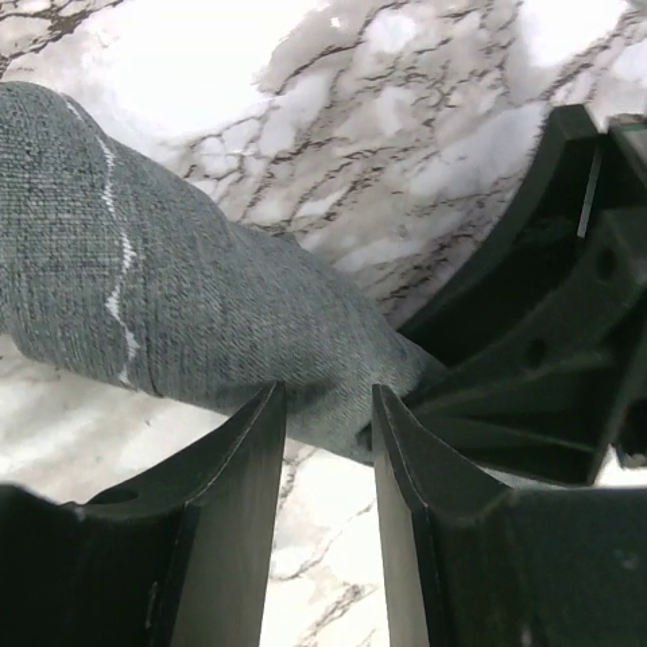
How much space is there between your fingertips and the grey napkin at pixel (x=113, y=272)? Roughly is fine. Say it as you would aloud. Six centimetres.
